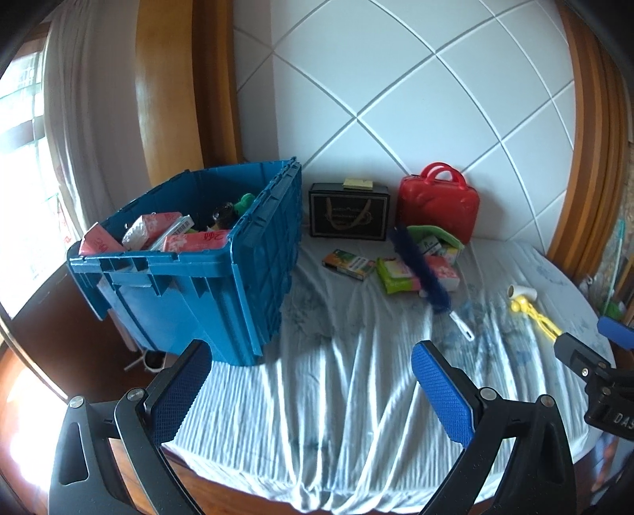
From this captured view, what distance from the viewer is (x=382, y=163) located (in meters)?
0.830

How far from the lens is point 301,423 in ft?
1.206

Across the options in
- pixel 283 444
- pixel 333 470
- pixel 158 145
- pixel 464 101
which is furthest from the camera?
pixel 158 145

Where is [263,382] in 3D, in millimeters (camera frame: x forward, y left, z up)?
(439, 96, -219)

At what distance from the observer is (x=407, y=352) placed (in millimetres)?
477

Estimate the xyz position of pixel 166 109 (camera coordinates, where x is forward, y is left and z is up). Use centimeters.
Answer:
(64.4, 54.4, 59.8)

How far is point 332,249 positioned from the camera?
0.829 meters

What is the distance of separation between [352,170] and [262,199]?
0.596 metres

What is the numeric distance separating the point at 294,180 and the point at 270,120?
419 millimetres

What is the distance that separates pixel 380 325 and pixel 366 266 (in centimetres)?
21.7

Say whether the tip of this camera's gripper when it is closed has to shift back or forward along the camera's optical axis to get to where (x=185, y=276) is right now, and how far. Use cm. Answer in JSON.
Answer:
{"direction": "forward", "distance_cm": 15.1}

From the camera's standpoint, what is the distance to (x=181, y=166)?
782mm

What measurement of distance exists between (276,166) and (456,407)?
2.585 ft

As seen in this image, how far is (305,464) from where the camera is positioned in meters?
0.302

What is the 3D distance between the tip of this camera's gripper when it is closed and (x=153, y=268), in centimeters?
26.4

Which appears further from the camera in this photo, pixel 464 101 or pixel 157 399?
pixel 464 101

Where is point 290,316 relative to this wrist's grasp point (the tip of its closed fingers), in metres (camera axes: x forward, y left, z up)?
(0.456, 0.053, -0.075)

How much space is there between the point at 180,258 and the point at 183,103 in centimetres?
74.2

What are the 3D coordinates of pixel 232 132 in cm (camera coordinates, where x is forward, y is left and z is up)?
(73.5, 28.1, 48.6)

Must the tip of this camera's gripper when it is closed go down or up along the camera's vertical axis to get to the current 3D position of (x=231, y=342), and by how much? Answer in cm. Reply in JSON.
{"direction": "down", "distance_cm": 9.0}

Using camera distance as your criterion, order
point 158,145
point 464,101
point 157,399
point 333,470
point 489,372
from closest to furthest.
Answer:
point 157,399, point 333,470, point 489,372, point 464,101, point 158,145

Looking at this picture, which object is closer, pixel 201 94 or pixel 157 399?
pixel 157 399

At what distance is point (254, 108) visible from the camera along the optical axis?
0.765m

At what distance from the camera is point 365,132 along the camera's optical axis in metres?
0.774

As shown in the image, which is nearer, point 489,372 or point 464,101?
point 489,372

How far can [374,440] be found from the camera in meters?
0.330

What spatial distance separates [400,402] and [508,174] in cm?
98.5
